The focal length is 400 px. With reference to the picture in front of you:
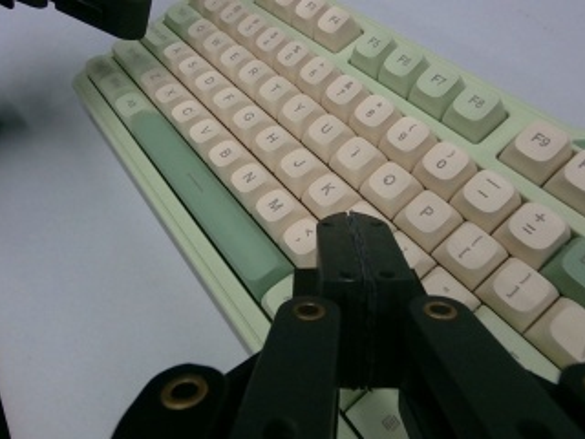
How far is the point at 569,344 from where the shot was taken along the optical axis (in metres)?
0.11

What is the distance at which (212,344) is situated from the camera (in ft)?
0.53

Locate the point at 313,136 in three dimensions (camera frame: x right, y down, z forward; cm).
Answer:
(0.9, -3.6, 17.0)

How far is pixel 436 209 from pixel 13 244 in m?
0.21

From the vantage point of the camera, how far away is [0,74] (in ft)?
0.99

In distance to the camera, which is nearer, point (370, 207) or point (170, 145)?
point (370, 207)

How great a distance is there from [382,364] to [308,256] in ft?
0.23

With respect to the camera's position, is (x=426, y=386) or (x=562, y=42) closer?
(x=426, y=386)

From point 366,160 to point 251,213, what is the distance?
0.166 feet

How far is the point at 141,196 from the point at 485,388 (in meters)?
0.19

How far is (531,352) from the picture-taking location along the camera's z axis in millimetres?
111

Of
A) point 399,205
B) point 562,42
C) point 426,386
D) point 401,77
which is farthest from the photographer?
point 562,42

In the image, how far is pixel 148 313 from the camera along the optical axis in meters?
0.17

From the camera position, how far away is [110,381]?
16.3cm

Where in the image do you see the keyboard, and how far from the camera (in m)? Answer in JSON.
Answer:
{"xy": [293, 101], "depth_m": 0.181}

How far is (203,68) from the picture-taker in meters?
0.21

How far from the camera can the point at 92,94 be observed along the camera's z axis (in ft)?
0.76

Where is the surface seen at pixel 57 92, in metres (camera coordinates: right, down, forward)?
(-0.159, -0.086, 0.276)
